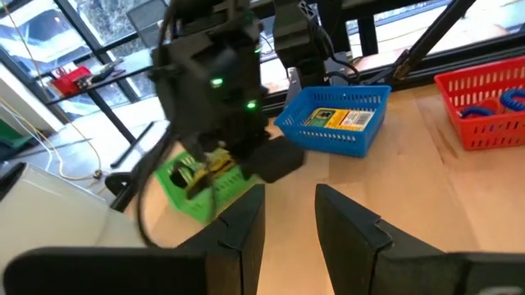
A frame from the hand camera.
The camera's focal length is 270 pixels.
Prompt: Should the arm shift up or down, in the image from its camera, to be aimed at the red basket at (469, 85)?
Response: Should be up.

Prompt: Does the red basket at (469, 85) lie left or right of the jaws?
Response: Hmm, right.

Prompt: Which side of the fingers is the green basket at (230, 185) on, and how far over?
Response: Approximately 63 millimeters left.

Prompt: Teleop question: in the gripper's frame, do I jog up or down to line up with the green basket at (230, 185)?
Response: Move down.

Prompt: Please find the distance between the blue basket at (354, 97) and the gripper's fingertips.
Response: Estimated at 369 millimeters.

